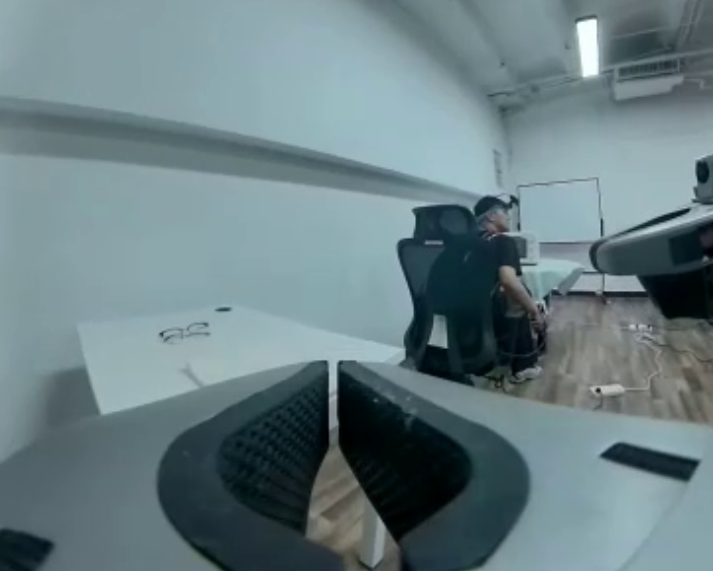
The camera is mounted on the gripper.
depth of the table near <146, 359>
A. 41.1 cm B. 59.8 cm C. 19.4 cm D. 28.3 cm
B. 59.8 cm
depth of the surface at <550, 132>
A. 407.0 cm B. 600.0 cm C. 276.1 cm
A. 407.0 cm
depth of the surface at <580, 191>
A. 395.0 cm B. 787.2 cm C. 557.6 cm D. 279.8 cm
A. 395.0 cm
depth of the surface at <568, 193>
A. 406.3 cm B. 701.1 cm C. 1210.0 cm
A. 406.3 cm
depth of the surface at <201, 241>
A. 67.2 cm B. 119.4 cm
B. 119.4 cm
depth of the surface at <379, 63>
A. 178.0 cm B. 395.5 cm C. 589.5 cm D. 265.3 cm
A. 178.0 cm
